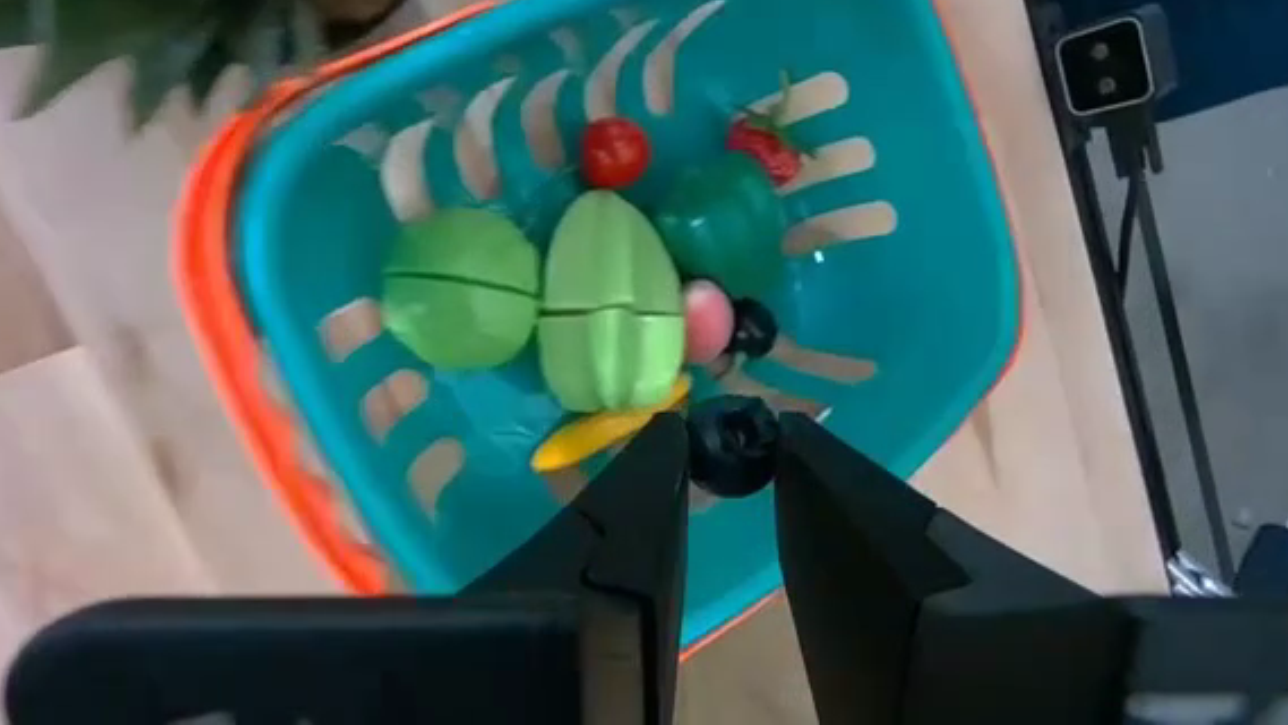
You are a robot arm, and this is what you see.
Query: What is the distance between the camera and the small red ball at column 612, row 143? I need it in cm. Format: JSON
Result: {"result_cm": 25.9}
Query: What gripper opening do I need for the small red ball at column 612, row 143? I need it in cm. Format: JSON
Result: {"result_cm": 2.5}
